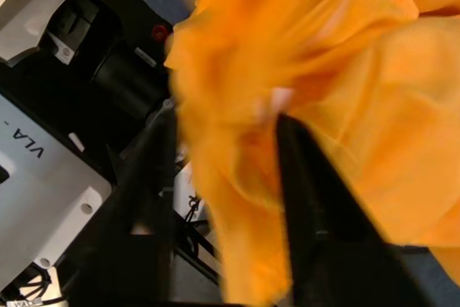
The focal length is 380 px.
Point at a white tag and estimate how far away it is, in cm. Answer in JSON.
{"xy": [18, 304], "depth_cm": 43.3}
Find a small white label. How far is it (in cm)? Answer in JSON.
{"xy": [141, 54], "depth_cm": 64.0}
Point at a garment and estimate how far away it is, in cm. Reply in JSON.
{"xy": [377, 29], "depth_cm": 12.6}
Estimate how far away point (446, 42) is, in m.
0.122
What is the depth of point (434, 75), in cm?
12.1
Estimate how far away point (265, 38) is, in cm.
12.8
